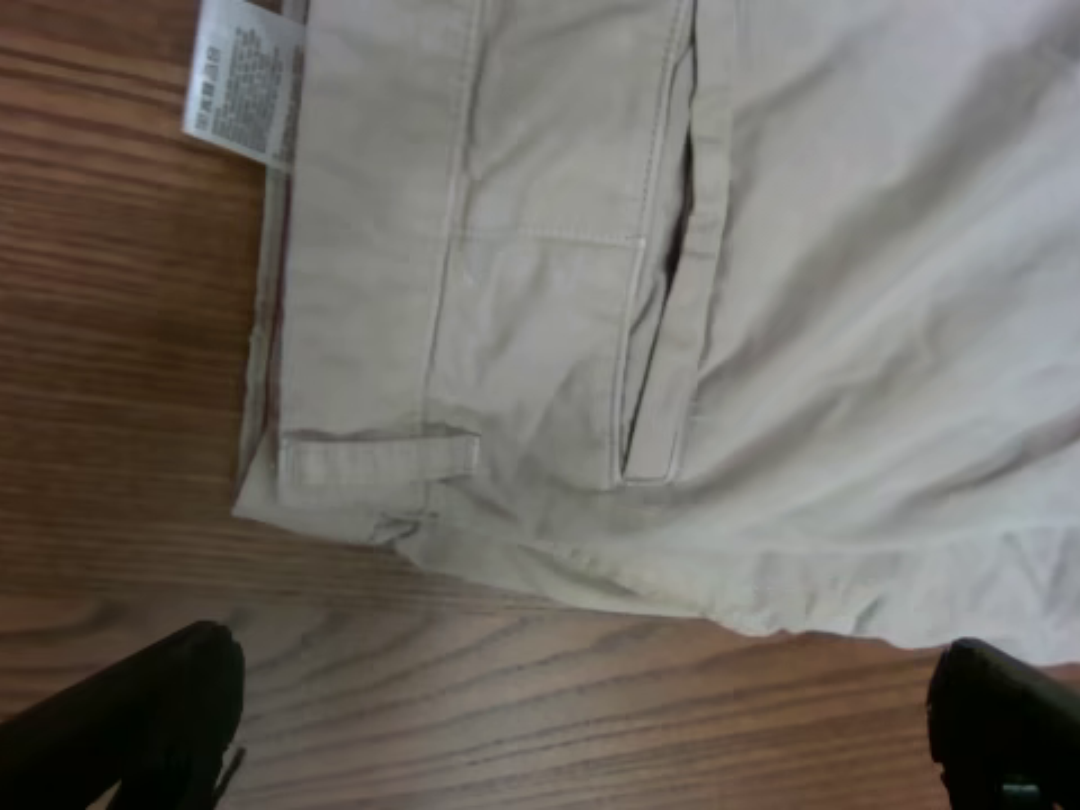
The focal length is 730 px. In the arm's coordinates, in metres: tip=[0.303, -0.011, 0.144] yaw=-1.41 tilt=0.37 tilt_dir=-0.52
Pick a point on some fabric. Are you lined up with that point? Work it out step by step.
Fabric: pixel (797, 302)
Going straight down, the gripper lands at: (489, 453)
Gap right in the picture ≈ 0.092 m
Gap up in the picture ≈ 0.044 m
Picture right, in the arm's axes = (cos(yaw), sin(yaw)) = (cos(-1.41), sin(-1.41)) = (0.160, -0.987)
Picture up, in the arm's axes = (-sin(yaw), cos(yaw)) = (0.987, 0.160)
Move = gap right × picture right + gap up × picture up = 0.092 × (0.160, -0.987) + 0.044 × (0.987, 0.160) = (0.058, -0.084) m
Target = tip + move = (0.303, -0.011) + (0.058, -0.084) = (0.361, -0.095) m
Length of the move = √(0.058² + (-0.084)²) = 0.102 m
Lined up (within 0.02 m)? 0.102 ≥ 0.02, so no
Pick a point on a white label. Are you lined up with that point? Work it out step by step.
White label: pixel (241, 104)
Going straight down, the gripper lands at: (489, 453)
Gap right in the picture ≈ -0.062 m
Gap up in the picture ≈ 0.093 m
Picture right, in the arm's axes = (cos(yaw), sin(yaw)) = (cos(-1.41), sin(-1.41)) = (0.160, -0.987)
Picture up, in the arm's axes = (-sin(yaw), cos(yaw)) = (0.987, 0.160)
Move = gap right × picture right + gap up × picture up = -0.062 × (0.160, -0.987) + 0.093 × (0.987, 0.160) = (0.082, 0.076) m
Target = tip + move = (0.303, -0.011) + (0.082, 0.076) = (0.385, 0.065) m
Length of the move = √(0.082² + 0.076²) = 0.112 m
Lined up (within 0.02 m)? 0.112 ≥ 0.02, so no
